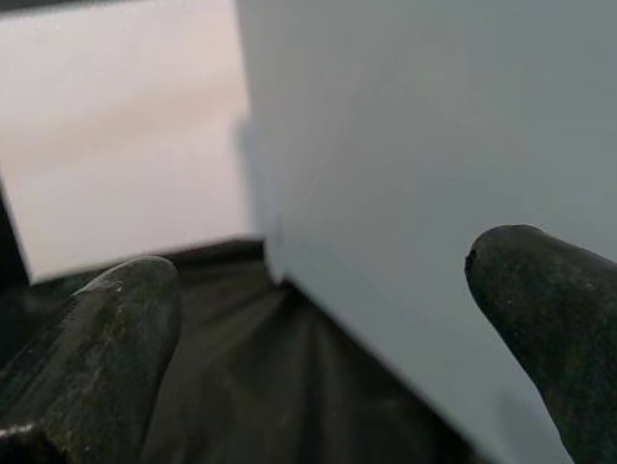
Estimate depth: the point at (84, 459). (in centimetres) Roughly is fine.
That's 6 centimetres.
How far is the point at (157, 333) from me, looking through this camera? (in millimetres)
About 86 millimetres from the camera.
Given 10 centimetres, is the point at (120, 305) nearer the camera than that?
Yes
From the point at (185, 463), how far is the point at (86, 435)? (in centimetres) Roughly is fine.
Approximately 27 centimetres.
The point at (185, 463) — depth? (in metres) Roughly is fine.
0.30 metres from the camera.
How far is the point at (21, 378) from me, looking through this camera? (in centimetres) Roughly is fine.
Its depth is about 6 centimetres.
